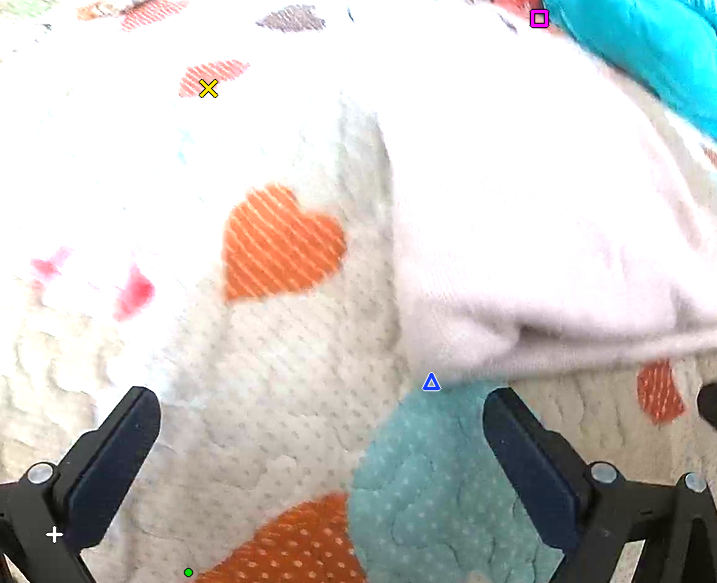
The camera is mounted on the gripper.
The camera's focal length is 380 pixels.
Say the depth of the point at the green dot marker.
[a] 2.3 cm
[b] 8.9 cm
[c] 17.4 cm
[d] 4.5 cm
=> b
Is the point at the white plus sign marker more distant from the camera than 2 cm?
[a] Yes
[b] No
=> a
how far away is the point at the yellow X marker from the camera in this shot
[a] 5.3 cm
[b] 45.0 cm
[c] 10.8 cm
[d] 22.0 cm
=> d
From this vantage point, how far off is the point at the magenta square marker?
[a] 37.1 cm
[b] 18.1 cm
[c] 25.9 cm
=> a
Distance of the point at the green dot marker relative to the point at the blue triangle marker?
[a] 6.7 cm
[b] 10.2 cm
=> b
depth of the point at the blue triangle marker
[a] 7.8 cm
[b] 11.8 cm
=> b
